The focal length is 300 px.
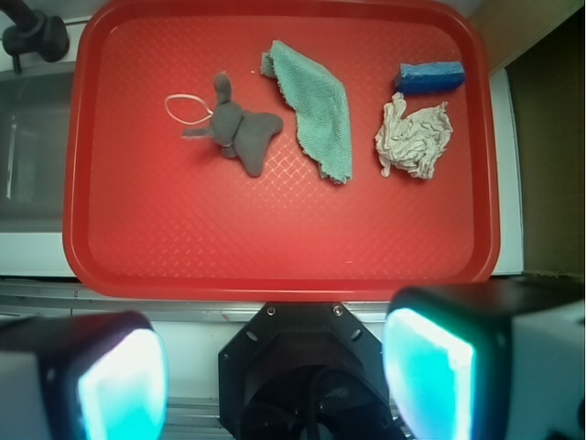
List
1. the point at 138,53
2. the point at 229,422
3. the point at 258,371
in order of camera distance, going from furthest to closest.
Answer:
1. the point at 138,53
2. the point at 229,422
3. the point at 258,371

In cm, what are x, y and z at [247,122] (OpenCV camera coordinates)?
(-2.7, -9.1, 26.9)

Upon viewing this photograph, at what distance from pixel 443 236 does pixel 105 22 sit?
0.416 metres

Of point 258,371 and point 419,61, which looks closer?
point 258,371

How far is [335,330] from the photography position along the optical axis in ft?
0.890

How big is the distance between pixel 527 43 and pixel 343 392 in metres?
0.331

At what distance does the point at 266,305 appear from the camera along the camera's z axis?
0.275 metres

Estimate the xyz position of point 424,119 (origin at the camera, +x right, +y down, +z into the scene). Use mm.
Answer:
(145, -104, 292)

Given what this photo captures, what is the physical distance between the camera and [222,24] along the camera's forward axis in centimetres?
30.7

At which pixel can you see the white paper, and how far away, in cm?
(415, 137), 28.4 cm

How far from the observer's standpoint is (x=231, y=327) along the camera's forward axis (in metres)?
0.298

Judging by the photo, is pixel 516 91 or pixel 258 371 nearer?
pixel 258 371

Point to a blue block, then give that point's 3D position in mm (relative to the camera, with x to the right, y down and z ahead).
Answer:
[430,76], at (145, -140, 277)

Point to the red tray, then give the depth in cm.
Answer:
(164, 247), 29.4 cm

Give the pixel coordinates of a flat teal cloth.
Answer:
(318,107)

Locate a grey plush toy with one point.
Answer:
(236,129)

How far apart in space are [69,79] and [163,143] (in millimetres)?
139

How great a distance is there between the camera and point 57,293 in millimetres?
302

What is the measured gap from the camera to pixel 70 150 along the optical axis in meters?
0.286

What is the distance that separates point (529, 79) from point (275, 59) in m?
0.268

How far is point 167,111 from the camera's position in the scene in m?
0.301

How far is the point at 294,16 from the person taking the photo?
1.010ft
